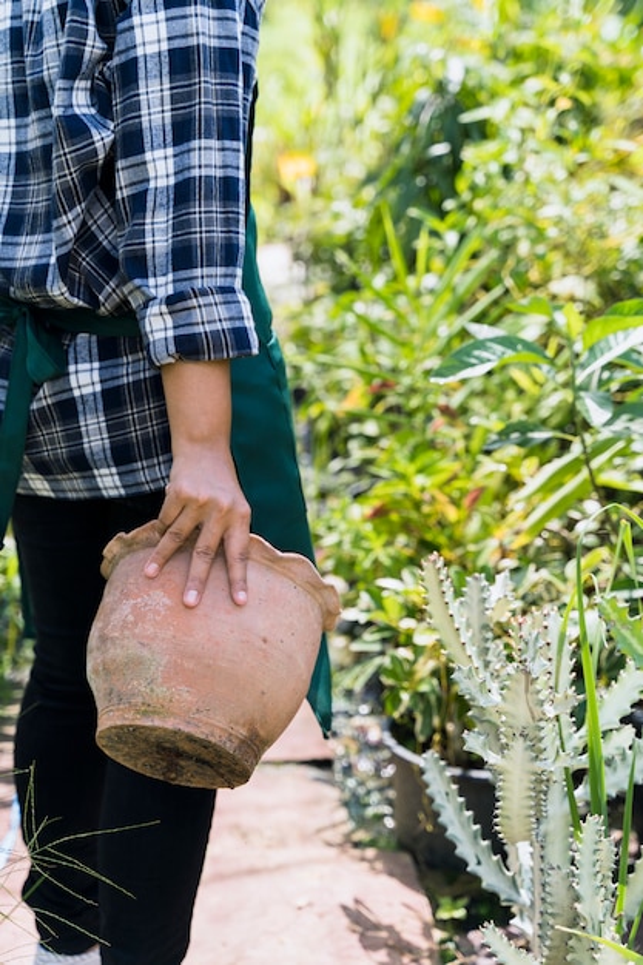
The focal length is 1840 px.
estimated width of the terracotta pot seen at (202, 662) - 28 cm.
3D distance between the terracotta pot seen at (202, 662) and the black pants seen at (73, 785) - 50 cm.
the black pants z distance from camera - 243 cm.
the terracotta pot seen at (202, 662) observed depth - 202 cm.
